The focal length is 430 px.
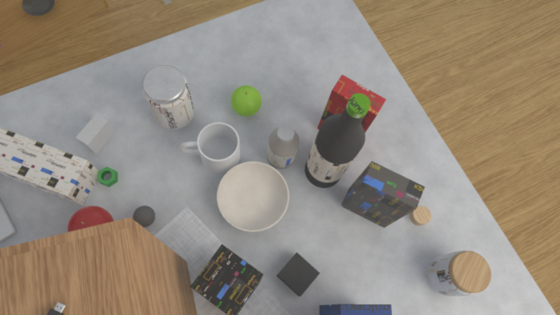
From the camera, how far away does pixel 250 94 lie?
0.85 meters

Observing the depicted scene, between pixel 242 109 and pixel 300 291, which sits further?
pixel 242 109

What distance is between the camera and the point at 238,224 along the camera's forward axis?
80.0cm

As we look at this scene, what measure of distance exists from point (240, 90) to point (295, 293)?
1.318 feet

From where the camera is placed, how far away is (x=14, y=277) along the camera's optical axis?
0.40 meters

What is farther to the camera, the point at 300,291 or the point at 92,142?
the point at 92,142

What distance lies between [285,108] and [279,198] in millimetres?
200

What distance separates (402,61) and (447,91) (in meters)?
0.25

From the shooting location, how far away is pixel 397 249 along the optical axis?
828 mm

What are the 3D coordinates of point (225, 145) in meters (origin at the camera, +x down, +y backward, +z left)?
(-0.023, -0.869, 0.110)

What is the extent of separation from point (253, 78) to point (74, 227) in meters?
0.46

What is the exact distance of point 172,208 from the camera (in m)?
0.82

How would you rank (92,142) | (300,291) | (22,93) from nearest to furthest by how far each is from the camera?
(300,291) < (92,142) < (22,93)

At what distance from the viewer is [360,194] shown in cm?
73.8

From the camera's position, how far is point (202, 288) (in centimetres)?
59.2

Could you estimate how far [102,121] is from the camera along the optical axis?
817 mm

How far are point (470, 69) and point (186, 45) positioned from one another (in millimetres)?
1603

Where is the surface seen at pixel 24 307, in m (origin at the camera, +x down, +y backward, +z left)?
(0.137, -0.393, 0.234)

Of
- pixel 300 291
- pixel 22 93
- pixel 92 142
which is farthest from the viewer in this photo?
pixel 22 93

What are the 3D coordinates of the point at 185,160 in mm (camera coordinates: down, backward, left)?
(7, -857, 187)

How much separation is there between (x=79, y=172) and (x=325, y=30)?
0.60 m

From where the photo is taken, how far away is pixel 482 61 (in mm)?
2094

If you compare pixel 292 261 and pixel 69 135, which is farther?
pixel 69 135
